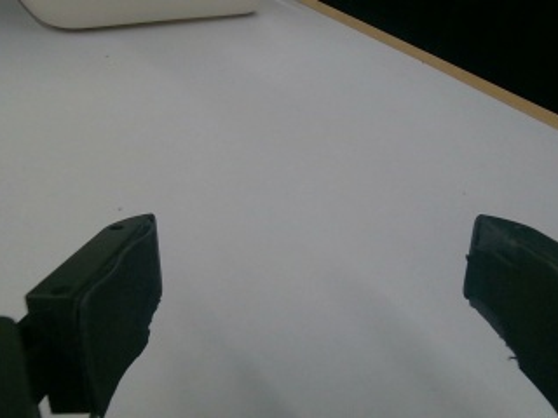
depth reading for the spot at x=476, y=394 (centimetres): 15.1
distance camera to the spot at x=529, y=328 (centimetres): 7.6
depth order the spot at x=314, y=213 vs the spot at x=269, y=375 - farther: spot at x=314, y=213
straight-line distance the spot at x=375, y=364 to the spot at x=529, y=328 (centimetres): 8.8
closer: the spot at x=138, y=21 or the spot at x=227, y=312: spot at x=227, y=312
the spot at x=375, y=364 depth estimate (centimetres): 15.4
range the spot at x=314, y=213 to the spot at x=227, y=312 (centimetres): 7.9
